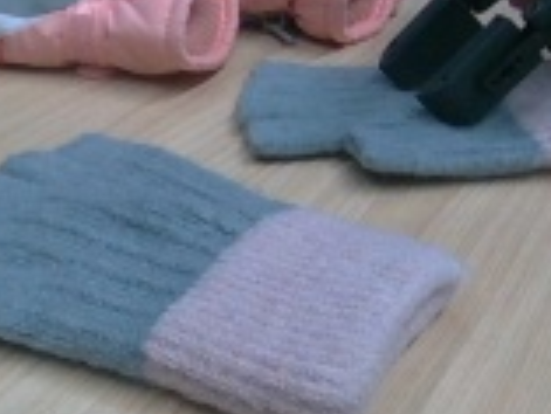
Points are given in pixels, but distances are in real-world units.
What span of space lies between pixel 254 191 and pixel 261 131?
3.3 centimetres

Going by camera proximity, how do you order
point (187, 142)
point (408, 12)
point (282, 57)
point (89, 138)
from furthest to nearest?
point (408, 12) > point (282, 57) > point (187, 142) > point (89, 138)

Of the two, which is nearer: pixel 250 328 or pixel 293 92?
pixel 250 328

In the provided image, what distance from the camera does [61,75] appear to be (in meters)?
0.367

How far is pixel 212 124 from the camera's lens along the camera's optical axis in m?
0.324

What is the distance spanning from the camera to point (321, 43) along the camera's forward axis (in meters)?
0.414

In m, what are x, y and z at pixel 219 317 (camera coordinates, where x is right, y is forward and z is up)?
(-0.014, 0.184, -0.027)

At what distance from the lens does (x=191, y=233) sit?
22.5 cm

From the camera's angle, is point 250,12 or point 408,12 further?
point 408,12

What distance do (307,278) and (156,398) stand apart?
48mm

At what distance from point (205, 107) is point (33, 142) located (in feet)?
0.257

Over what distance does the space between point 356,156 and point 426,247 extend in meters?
0.078

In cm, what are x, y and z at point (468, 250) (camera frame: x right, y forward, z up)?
(5.8, 24.8, -1.4)

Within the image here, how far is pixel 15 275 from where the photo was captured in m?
0.200

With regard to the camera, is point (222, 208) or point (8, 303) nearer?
point (8, 303)

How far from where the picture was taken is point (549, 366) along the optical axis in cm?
20.4

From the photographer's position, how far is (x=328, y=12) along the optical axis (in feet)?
1.289

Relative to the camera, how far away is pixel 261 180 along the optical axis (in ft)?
0.927

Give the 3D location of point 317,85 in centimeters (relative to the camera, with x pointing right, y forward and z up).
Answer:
(1.6, 33.5, 5.0)

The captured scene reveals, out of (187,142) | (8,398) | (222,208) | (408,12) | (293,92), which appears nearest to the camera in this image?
(8,398)

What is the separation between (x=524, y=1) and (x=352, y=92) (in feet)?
0.254

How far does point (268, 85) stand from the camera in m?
0.335
